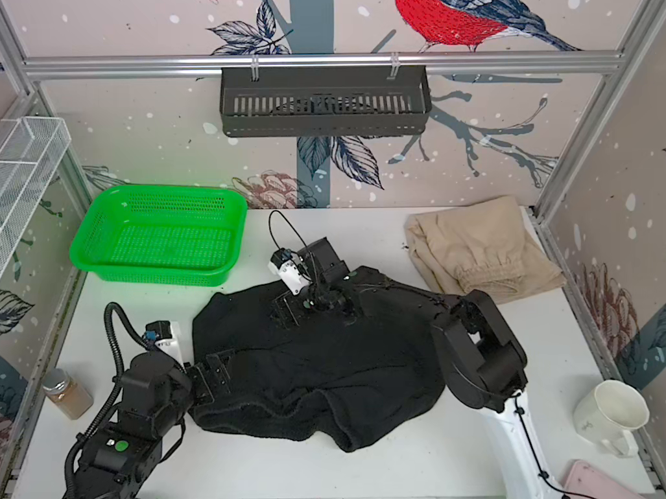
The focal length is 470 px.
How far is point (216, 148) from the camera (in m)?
1.127
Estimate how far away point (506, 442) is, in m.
0.611
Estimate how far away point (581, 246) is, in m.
1.105
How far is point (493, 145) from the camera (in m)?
1.132
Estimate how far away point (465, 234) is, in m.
1.128
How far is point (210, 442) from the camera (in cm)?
86.5
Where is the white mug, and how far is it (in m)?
(606, 415), 0.780 m
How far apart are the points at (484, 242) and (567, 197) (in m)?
0.267
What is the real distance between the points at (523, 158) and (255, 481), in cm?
94.9
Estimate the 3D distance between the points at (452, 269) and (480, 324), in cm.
46.5
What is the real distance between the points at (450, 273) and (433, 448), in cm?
39.7
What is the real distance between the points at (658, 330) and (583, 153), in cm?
43.5
